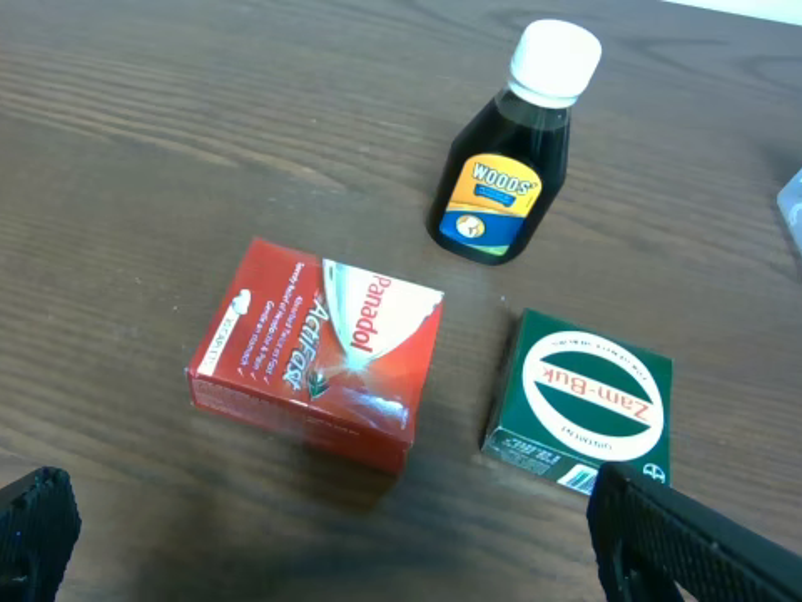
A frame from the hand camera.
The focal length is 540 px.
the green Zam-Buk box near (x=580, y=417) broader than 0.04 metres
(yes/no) yes
